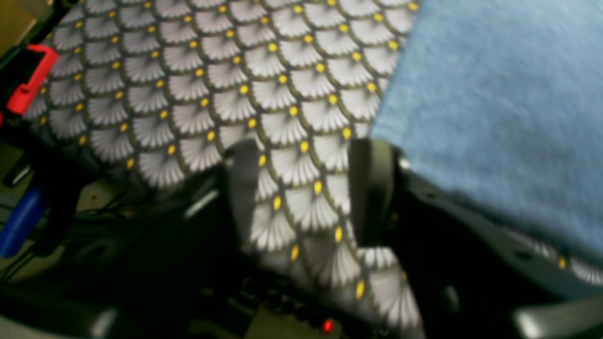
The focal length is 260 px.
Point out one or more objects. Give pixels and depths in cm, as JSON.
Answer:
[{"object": "scalloped tablecloth", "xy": [212, 94], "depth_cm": 17.8}]

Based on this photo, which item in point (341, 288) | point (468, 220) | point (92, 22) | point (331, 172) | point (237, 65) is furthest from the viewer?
point (92, 22)

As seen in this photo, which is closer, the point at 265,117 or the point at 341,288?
the point at 341,288

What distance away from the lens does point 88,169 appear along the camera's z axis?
0.544ft

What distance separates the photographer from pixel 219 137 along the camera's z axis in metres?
0.167

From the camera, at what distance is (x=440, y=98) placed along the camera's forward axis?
173mm

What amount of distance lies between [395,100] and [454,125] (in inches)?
1.62

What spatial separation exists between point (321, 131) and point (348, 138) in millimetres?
18

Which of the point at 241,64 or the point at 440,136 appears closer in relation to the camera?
the point at 440,136

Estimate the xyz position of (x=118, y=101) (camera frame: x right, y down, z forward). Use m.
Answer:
(-0.132, -0.050, 0.179)

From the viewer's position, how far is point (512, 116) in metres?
0.165

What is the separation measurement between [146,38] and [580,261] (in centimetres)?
32.1

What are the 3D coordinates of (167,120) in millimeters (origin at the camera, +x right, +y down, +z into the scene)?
(-94, -35, 172)

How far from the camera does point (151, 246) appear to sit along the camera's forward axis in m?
0.062

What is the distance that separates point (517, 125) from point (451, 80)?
50 millimetres

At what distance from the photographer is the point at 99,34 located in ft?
0.665

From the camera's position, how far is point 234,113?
0.173m

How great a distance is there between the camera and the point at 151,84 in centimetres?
18.3
